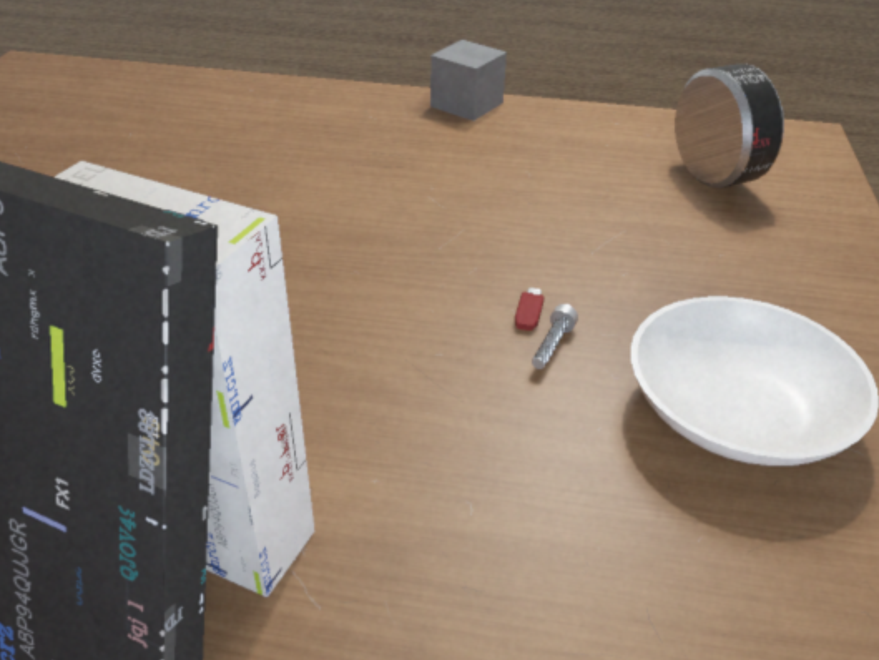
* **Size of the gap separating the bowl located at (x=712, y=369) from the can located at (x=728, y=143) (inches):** 6.0
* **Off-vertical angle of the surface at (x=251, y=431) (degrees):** 0
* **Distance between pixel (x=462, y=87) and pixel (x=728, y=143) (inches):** 8.8
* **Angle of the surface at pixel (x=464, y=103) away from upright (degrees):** 0
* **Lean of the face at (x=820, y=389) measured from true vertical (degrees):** 52
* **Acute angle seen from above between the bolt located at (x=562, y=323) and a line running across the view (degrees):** 65
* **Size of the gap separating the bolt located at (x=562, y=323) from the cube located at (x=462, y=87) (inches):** 10.7
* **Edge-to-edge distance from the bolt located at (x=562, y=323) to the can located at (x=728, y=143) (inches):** 7.5
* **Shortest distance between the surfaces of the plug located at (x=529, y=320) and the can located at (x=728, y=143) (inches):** 7.2
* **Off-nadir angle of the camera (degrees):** 51
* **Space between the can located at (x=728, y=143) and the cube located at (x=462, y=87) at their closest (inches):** 6.2
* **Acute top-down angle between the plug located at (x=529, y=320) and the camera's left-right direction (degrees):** 76
